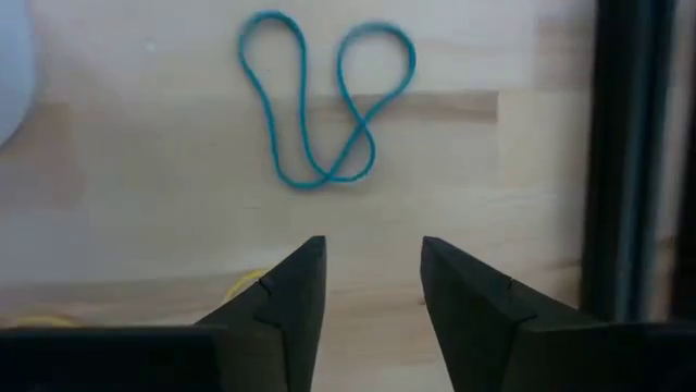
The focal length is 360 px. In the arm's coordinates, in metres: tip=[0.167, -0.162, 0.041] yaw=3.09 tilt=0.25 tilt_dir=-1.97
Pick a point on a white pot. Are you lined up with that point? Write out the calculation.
White pot: at (17, 71)
Spot straight below the gripper: (359, 221)
Error right in the image ≈ -0.133 m
Error up in the image ≈ 0.062 m
Image right, in the arm's axes = (cos(yaw), sin(yaw)) = (cos(3.09), sin(3.09)) = (-0.999, 0.052)
Image up, in the arm's axes = (-sin(yaw), cos(yaw)) = (-0.052, -0.999)
Move = error right × image right + error up × image up = -0.133 × (-0.999, 0.052) + 0.062 × (-0.052, -0.999) = (0.130, -0.069) m
Goal = tip + move = (0.167, -0.162) + (0.130, -0.069) = (0.297, -0.231) m
Distance to move = √(0.130² + (-0.069)²) = 0.147 m
Lined up (within 0.02 m)? 0.147 ≥ 0.02, so no
